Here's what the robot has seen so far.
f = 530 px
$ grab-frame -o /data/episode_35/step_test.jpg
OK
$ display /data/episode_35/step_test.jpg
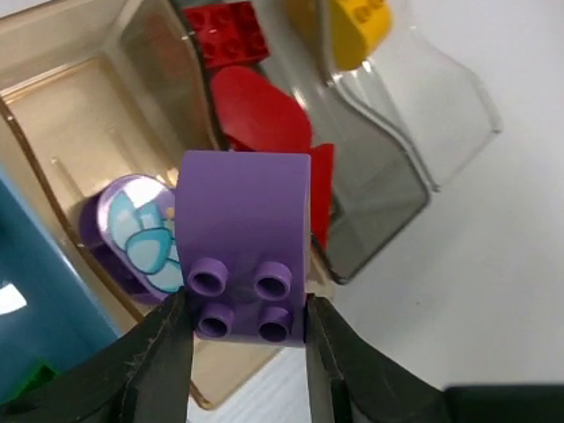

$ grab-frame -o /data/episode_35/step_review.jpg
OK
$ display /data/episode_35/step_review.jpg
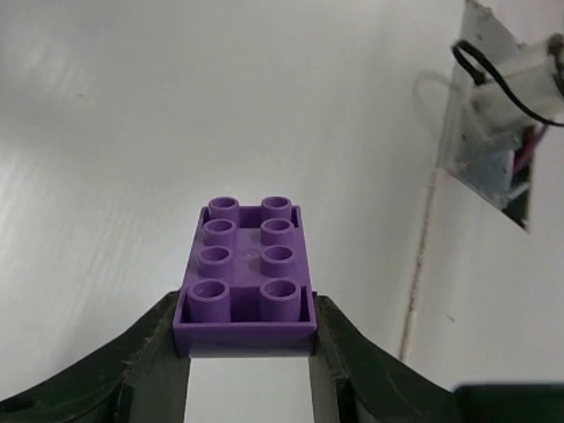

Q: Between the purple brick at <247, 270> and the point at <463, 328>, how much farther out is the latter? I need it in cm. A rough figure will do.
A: 29
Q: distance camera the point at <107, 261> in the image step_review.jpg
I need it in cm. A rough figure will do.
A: 28
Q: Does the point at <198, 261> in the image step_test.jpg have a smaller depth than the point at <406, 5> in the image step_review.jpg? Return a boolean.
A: true
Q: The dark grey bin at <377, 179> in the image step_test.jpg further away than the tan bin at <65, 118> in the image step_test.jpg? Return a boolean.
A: true
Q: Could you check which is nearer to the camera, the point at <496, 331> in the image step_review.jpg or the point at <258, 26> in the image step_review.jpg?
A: point at <258, 26> in the image step_review.jpg
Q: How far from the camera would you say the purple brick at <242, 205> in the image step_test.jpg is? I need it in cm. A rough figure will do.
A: 12
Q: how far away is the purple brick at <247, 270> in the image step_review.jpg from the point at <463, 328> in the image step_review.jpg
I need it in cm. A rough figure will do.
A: 34
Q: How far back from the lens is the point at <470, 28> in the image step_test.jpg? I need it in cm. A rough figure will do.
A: 43
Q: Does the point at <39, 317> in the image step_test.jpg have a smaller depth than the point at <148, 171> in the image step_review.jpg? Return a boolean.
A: true
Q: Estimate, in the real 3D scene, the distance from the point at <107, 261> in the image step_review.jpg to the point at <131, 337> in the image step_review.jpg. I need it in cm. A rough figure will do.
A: 19
